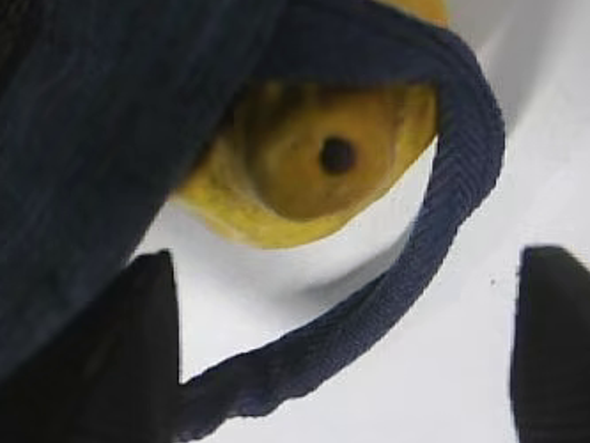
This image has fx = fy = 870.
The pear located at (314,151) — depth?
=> I'd say 144 millimetres.
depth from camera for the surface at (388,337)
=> It's 246 millimetres away.
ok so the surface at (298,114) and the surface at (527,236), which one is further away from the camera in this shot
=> The surface at (527,236) is the more distant one.
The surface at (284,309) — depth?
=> That's 250 millimetres.
